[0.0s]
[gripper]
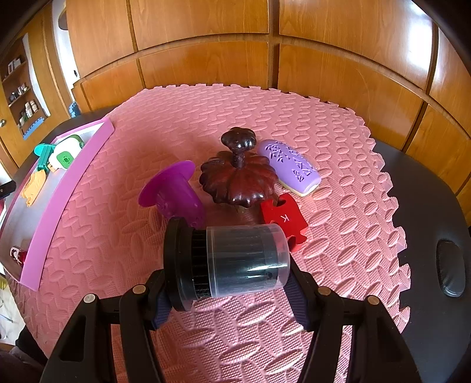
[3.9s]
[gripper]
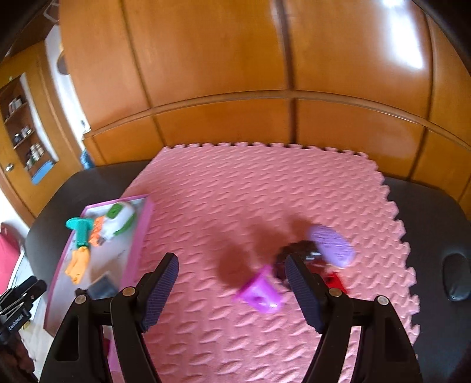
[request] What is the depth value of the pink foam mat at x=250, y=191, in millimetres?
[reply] 321 mm
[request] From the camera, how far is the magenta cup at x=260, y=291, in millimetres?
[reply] 165 mm
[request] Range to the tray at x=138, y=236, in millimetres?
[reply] 257 mm
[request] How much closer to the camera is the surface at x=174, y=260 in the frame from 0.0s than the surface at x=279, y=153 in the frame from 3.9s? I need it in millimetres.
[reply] 310 mm
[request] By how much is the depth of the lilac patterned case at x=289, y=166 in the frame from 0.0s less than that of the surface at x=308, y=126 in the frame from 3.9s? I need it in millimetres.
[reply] 215 mm
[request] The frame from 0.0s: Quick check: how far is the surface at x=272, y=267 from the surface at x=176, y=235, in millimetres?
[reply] 54 mm
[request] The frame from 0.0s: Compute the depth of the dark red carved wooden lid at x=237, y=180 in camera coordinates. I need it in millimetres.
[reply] 136 mm
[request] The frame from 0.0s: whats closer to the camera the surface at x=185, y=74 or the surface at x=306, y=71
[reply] the surface at x=306, y=71
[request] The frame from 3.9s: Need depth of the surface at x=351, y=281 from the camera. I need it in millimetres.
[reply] 181 mm
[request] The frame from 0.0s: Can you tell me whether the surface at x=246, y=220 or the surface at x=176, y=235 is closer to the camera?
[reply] the surface at x=176, y=235
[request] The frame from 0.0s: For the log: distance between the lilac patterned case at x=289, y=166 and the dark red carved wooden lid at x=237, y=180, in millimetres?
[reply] 54 mm
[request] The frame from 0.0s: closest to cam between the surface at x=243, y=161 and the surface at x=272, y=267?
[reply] the surface at x=272, y=267
